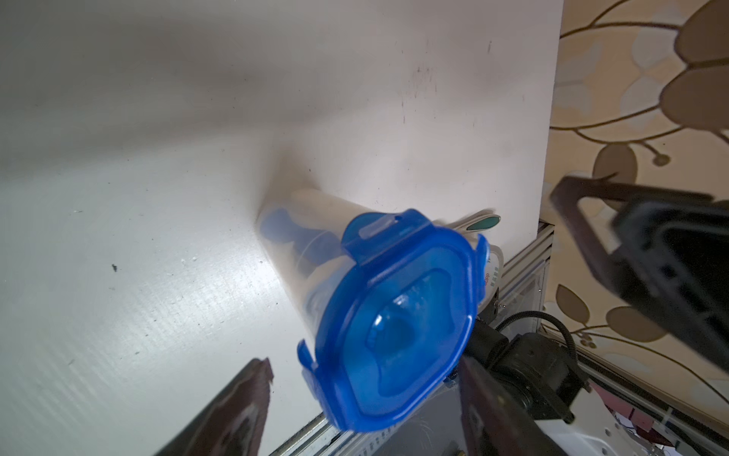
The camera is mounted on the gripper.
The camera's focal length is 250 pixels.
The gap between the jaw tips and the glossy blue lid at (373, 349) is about 1.0 cm.
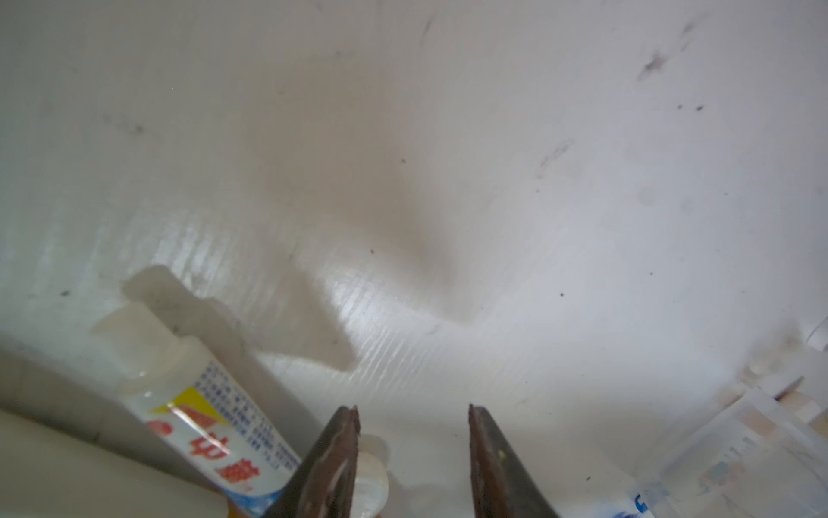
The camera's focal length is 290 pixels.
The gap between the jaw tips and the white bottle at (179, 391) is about 6.5 cm.
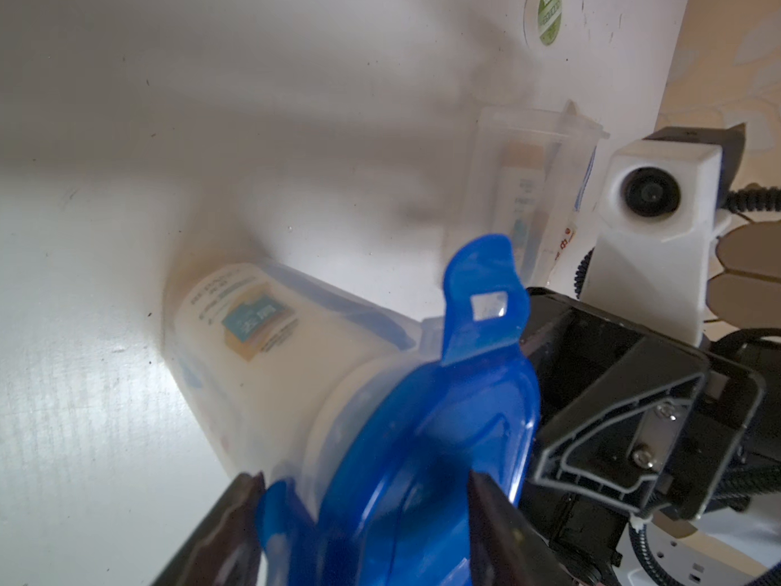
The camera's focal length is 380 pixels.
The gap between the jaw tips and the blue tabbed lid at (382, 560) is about 1.5 cm.
